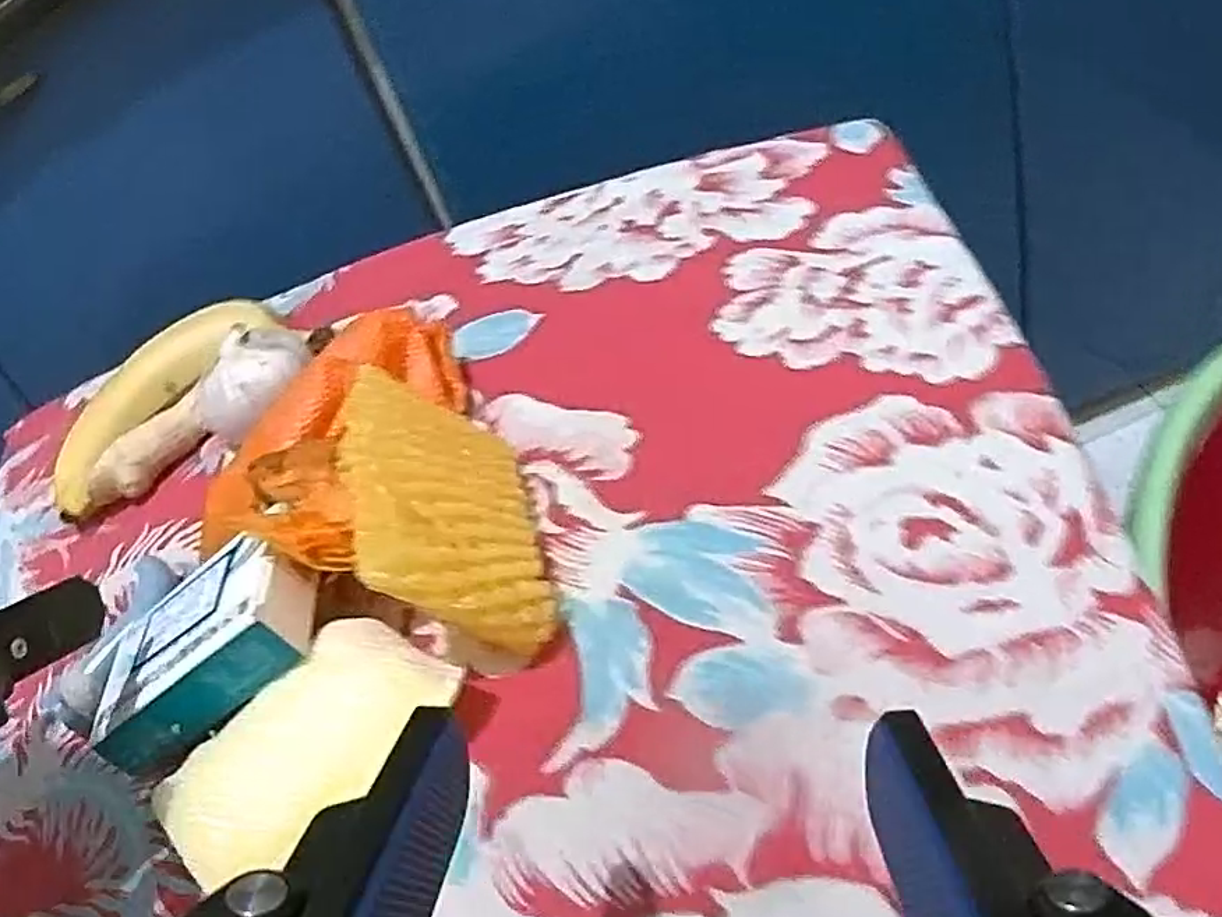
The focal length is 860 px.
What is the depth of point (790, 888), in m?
0.162
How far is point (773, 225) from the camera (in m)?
0.336
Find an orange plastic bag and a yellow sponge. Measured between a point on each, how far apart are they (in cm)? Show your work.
Orange plastic bag: pixel (278, 491), depth ≈ 23.5 cm
Yellow sponge: pixel (441, 517), depth ≈ 21.0 cm
Offset in the image plane ≈ 5.9 cm
Depth offset = 23.5 − 21.0 = 2.5 cm
Straight-line distance = √(offset in the image plane² + depth offset²) = √(5.9² + 2.5²) = 6.4 cm
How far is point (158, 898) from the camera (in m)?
0.192
